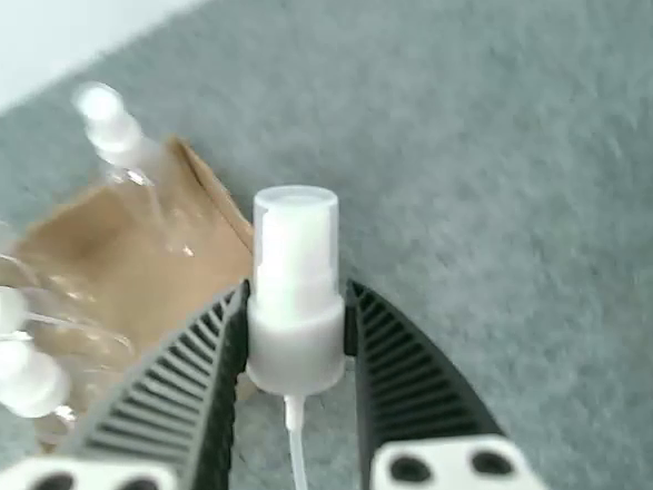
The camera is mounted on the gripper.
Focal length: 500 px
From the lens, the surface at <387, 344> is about 108 mm away.
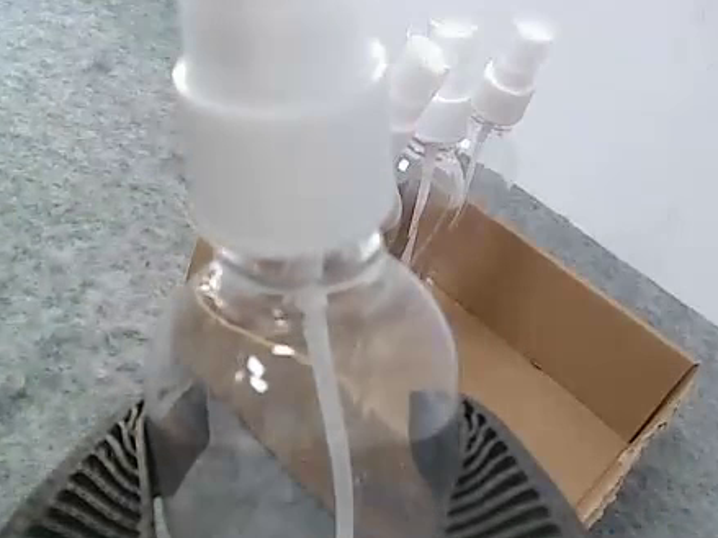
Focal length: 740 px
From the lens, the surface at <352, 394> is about 94 mm away.
